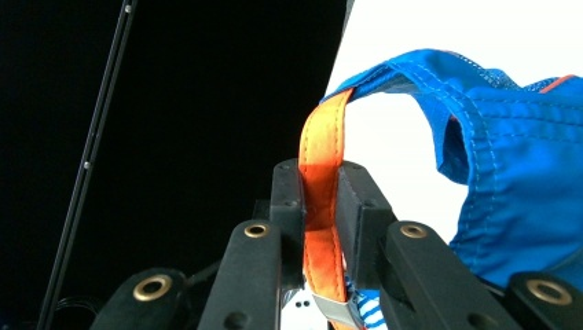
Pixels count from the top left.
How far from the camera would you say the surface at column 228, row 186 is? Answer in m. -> 1.254 m
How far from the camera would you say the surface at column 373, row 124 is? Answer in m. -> 0.519 m
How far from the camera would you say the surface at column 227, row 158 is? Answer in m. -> 1.221 m
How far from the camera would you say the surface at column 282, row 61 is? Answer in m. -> 1.226 m
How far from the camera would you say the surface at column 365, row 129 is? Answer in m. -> 0.533 m
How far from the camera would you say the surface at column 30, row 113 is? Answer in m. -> 0.876 m
